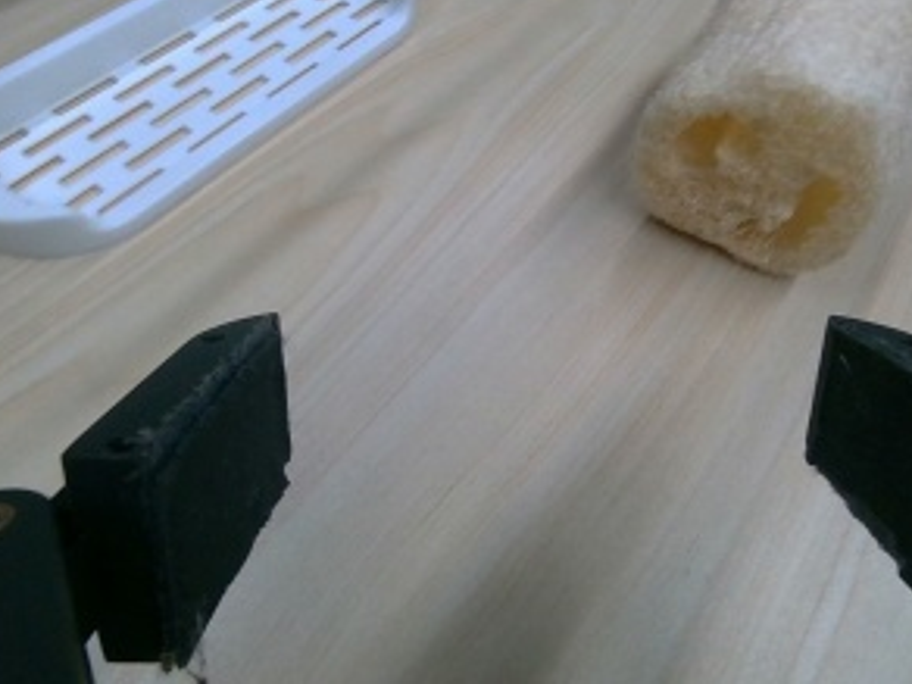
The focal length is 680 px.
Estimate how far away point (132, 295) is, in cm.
17.9
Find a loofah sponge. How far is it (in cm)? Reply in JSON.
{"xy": [773, 126], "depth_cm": 15.1}
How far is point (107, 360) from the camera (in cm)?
16.8
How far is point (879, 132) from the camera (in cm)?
14.8
